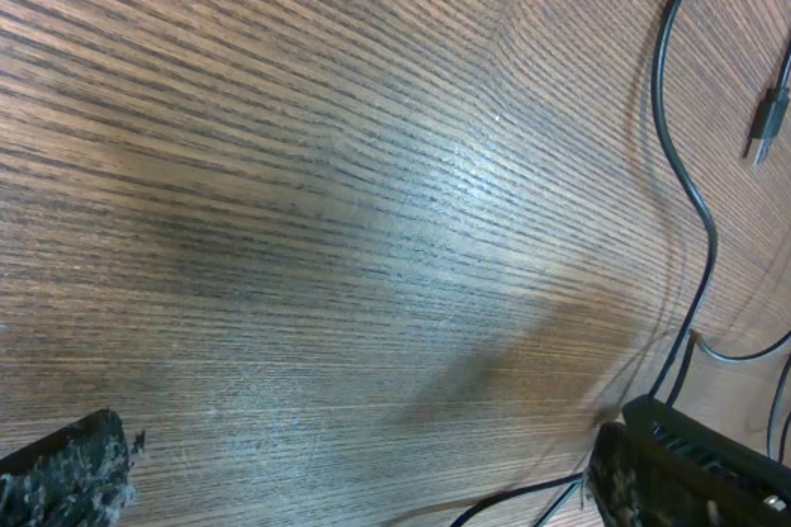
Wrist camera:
With depth held fixed, what translation aligns the gripper with the small plug at (x=772, y=110)?
18.6 cm to the right and 4.0 cm up.

